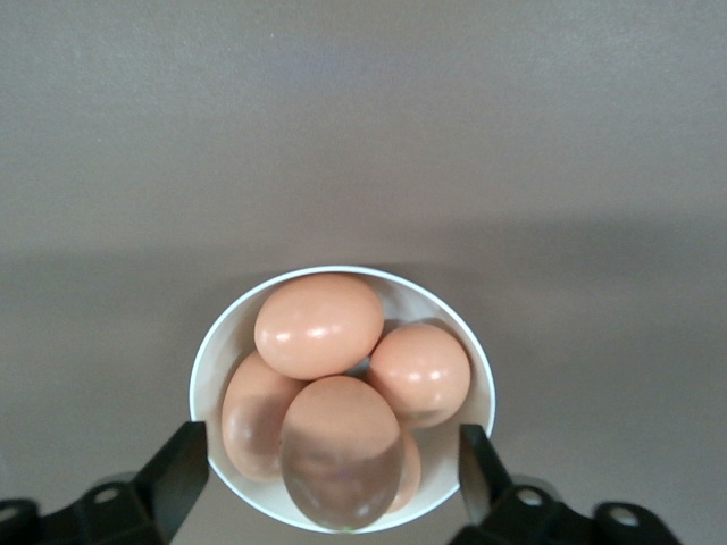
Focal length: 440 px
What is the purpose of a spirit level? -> A spirit level is used to check whether a surface is perfectly horizontal or vertical.
Range to the eggs @ (319, 326), in mm? A rough figure will do. Spell it out. -> One hundred sixty-three millimetres
How far apart, point to point, are pixel (255, 225) and the eggs @ (319, 326), in mm? A rough figure will do. Spell it out. -> Sixty-three millimetres
I want to know how far pixel (512, 309) is from the camera. Measure in mm. A rough figure will do. Spell it out. -> Two hundred six millimetres
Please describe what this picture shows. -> The picture shows several brown eggs in a round white bowl on a plain grey surface, with two black gripper fingers visible at the bottom edge.
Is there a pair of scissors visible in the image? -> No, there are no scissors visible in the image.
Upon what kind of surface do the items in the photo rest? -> A plain, smooth grey surface.
How far into the scene is the bowl @ (207, 361), counting from the camera, in mm? A rough figure will do. Spell it out. -> One hundred seventy-five millimetres
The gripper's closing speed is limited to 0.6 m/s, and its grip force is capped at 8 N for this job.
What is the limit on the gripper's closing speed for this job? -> 0.6 m/s
